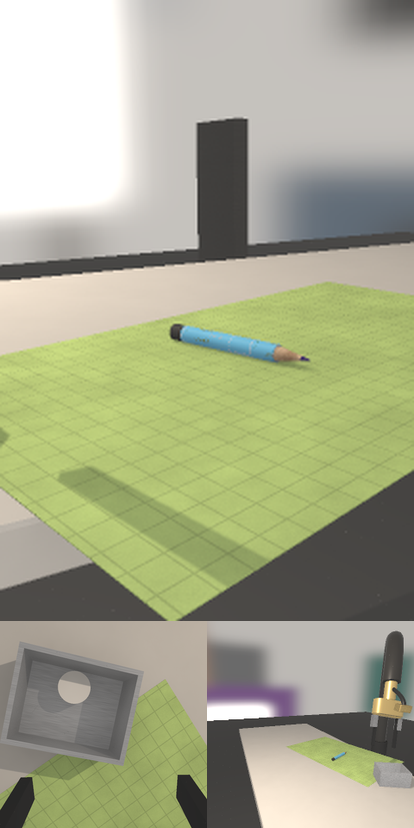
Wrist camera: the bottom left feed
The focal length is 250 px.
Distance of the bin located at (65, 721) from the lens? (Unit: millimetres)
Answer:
About 245 mm from the camera.
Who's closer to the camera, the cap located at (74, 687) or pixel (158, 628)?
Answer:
That would be the cap located at (74, 687).
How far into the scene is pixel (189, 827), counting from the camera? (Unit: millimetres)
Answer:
Maybe 277 mm.
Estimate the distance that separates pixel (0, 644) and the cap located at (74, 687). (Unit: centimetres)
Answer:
About 8.6 cm, straight-line.
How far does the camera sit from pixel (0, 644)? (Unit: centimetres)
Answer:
Looks like 23.3 cm.
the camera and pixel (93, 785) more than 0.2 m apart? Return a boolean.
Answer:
True
